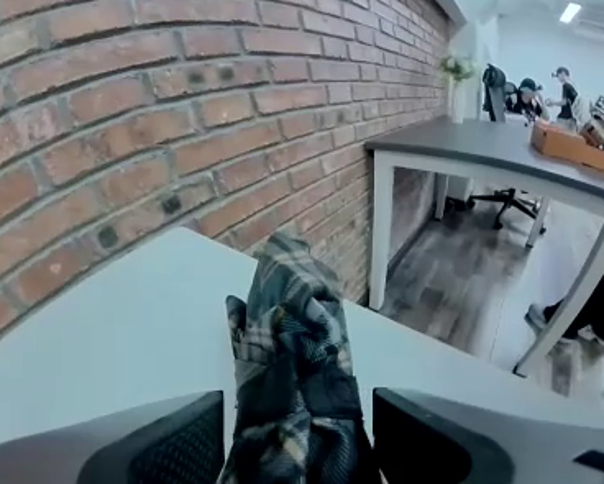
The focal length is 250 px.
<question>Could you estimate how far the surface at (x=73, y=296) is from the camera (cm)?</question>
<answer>29.0cm</answer>
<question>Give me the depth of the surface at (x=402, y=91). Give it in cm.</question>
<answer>96.9cm</answer>
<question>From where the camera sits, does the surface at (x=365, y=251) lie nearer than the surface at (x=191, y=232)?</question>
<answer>Nope</answer>
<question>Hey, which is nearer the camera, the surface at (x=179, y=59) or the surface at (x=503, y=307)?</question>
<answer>The surface at (x=179, y=59)</answer>
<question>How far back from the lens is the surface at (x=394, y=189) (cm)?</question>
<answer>112.7cm</answer>
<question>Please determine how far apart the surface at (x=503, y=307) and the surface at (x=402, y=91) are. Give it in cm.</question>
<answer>115.3cm</answer>
